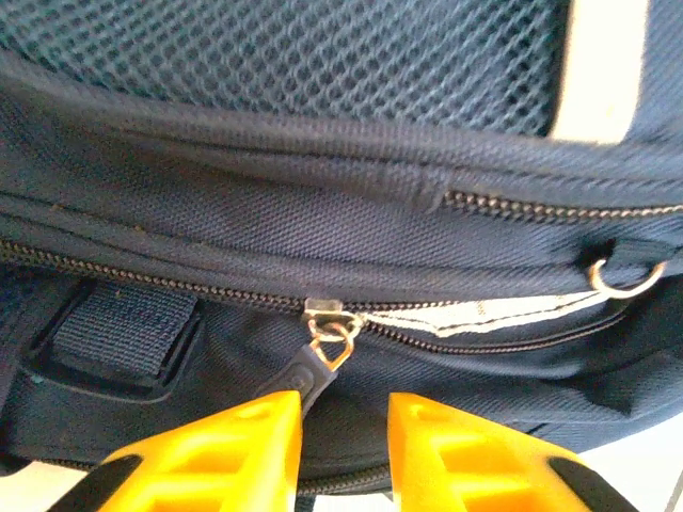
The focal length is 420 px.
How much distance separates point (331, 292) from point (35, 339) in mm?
66

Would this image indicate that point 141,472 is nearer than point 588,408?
Yes

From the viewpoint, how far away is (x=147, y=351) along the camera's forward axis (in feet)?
0.295

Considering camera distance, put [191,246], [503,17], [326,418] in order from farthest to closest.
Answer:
[326,418] > [191,246] > [503,17]

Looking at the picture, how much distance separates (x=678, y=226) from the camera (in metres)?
0.071

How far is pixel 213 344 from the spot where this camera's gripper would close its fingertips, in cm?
3.4

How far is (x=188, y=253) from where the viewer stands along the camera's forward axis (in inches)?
3.00

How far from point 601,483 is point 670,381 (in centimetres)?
4.5

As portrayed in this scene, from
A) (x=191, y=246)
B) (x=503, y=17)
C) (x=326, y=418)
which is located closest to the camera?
(x=503, y=17)

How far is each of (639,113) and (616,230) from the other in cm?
2.3

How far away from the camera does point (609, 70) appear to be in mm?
53

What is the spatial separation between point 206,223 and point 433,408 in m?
0.055

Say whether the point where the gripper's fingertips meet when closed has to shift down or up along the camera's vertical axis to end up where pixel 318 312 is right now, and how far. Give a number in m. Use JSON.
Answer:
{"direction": "up", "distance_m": 0.024}

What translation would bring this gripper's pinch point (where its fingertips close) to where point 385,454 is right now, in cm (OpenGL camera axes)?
(1.0, -1.4, -0.9)

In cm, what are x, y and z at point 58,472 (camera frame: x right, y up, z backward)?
(-8.5, -6.5, -12.6)

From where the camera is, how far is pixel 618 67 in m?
0.053

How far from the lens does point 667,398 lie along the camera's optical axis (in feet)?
0.290

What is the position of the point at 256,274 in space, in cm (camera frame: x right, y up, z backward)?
(-1.5, -0.3, -7.8)

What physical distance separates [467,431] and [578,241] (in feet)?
0.123

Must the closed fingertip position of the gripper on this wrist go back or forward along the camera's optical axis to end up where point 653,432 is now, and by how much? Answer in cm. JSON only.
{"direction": "forward", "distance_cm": 5.2}

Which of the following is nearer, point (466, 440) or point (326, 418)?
point (466, 440)

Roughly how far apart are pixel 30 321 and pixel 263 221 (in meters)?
0.060

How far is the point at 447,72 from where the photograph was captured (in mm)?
57

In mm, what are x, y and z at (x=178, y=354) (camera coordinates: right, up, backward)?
(-36, -21, -93)

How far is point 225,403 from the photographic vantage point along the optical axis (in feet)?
0.331

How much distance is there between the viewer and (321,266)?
76mm
